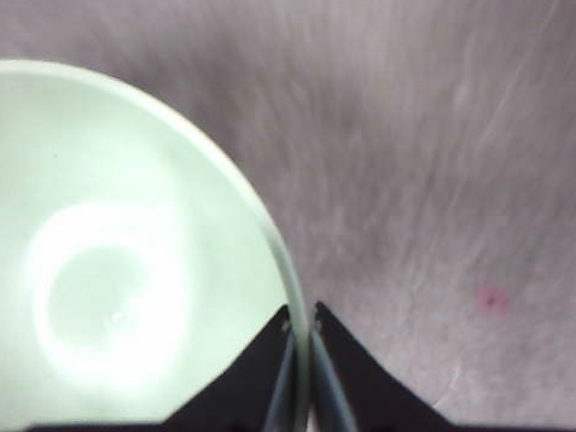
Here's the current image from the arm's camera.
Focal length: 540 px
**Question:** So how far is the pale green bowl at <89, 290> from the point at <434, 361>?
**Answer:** 0.113 m

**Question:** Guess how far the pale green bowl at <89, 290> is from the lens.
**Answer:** 0.168 m

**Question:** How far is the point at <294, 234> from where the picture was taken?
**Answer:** 0.191 m

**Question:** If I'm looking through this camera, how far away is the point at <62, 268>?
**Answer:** 0.167 m

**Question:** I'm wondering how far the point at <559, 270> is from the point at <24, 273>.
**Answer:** 0.167 m

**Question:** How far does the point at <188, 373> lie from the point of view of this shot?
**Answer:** 0.162 m

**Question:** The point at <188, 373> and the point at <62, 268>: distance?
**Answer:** 0.050 m

